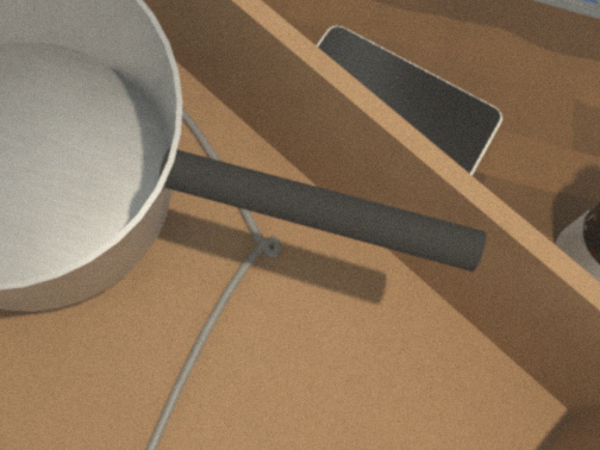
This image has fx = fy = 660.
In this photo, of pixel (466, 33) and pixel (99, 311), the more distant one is pixel (466, 33).
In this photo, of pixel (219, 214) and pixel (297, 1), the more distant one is pixel (297, 1).
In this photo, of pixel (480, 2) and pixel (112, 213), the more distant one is pixel (480, 2).
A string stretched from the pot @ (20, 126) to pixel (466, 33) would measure 37 cm.
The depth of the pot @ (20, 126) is 45 cm.
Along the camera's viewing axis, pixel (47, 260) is 43 cm out.
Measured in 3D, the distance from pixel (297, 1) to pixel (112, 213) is 26 cm.
